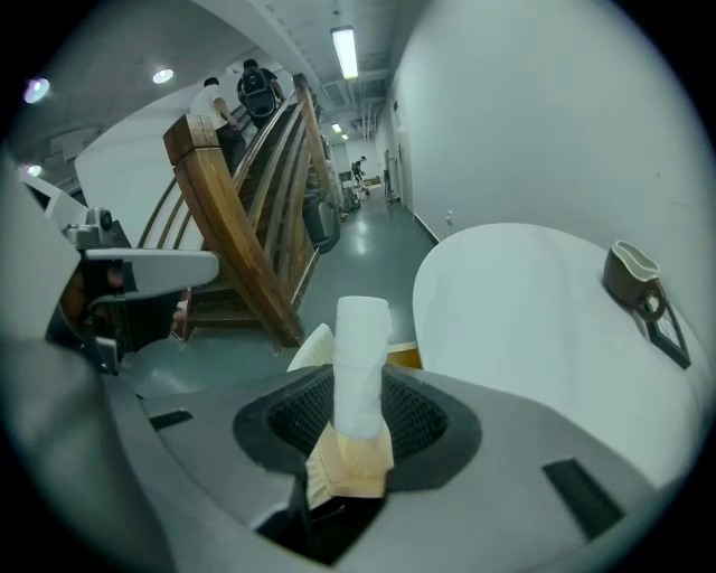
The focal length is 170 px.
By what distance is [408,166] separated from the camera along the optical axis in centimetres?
216.7

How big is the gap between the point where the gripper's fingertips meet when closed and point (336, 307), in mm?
1185

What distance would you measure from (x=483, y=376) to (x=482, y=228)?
30.7 cm

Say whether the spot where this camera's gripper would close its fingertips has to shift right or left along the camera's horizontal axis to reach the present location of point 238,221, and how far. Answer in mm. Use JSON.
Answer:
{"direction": "left", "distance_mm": 491}

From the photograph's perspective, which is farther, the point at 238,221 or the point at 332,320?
the point at 332,320

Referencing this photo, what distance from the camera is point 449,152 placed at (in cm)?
97.4

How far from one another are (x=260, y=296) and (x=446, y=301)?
81.5 cm

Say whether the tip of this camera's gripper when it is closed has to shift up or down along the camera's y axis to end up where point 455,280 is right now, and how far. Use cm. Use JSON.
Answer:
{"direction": "up", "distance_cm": 5.8}

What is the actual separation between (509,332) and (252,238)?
881 mm

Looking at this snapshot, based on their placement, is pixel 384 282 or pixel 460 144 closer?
pixel 460 144

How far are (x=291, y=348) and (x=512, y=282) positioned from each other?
1147mm

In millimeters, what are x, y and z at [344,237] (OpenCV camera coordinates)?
(-176, -655, 2327)

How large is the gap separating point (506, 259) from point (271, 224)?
115.2cm

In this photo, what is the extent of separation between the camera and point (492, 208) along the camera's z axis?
0.697 meters

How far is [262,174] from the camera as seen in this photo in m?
0.951

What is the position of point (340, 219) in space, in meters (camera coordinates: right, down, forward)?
(-0.279, -1.135, 2.861)

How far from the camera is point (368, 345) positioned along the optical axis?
0.339 ft

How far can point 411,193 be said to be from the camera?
233.6 cm

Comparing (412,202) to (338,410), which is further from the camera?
(412,202)

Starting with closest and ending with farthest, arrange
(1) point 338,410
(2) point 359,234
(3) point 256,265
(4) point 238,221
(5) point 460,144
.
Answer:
1. (1) point 338,410
2. (4) point 238,221
3. (3) point 256,265
4. (5) point 460,144
5. (2) point 359,234

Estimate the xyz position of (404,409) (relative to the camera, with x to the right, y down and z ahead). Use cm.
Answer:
(2.6, 6.8, 7.8)

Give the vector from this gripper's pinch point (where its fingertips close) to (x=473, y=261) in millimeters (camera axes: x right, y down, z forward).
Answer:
(180, -87, 113)

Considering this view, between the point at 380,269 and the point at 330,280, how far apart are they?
484 mm

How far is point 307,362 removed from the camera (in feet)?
0.748

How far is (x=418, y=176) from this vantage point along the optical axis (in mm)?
1805

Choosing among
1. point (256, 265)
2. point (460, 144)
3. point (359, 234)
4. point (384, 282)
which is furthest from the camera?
point (359, 234)

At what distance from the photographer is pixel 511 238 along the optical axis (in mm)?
245
